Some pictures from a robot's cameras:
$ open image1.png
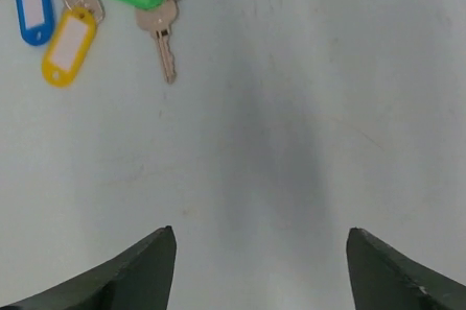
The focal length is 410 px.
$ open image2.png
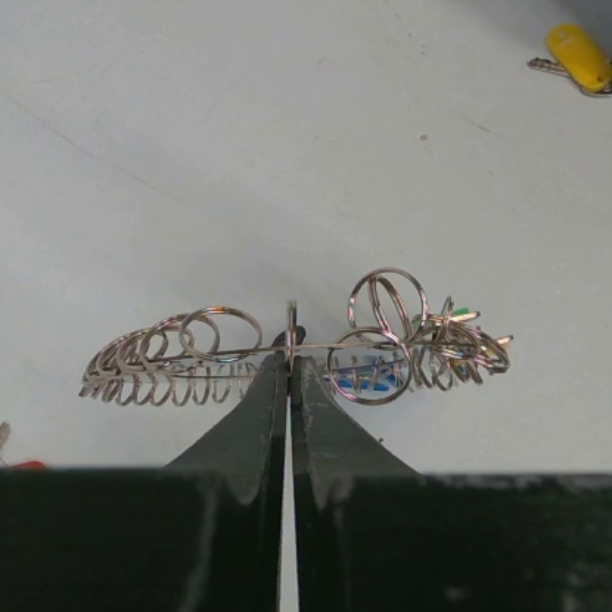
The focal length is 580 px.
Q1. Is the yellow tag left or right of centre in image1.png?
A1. left

